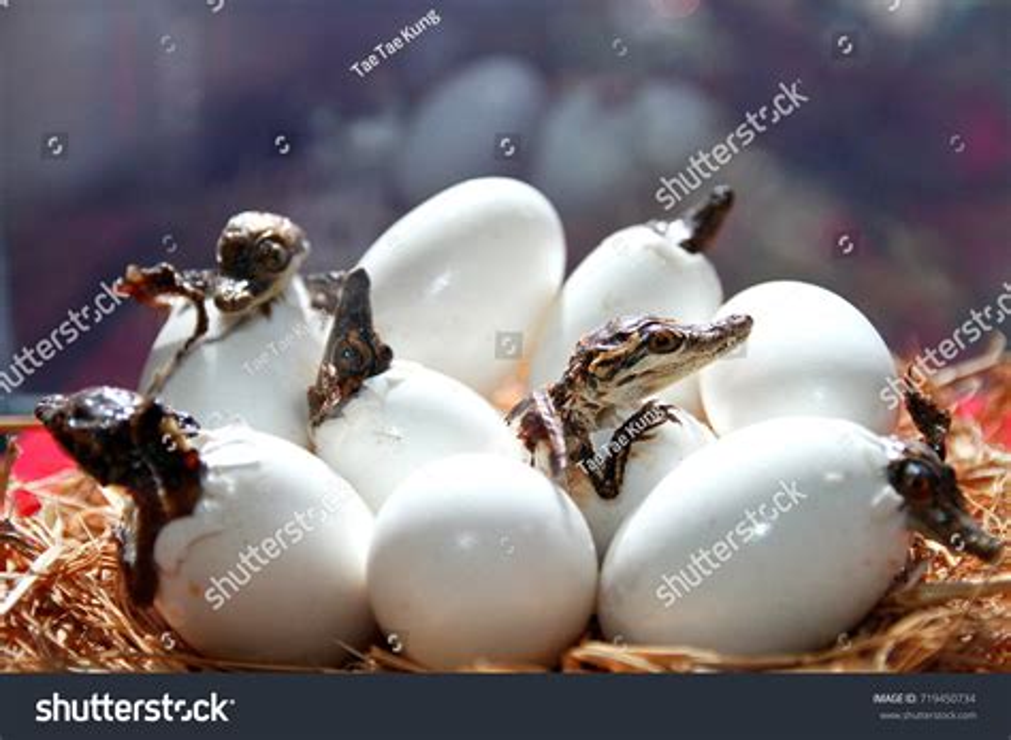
<question>Confirm or deny: the white egg at 760,542 is wider than 100 mm. Return a boolean.</question>
<answer>False</answer>
<question>Would you say the crocodile hatchling emerging from egg at 617,393 is wider than 10 mm? Return a boolean.</question>
<answer>True</answer>
<question>Taking depth into account, what's the distance between the crocodile hatchling emerging from egg at 617,393 and the white egg at 760,542 (mm)?</question>
<answer>67</answer>
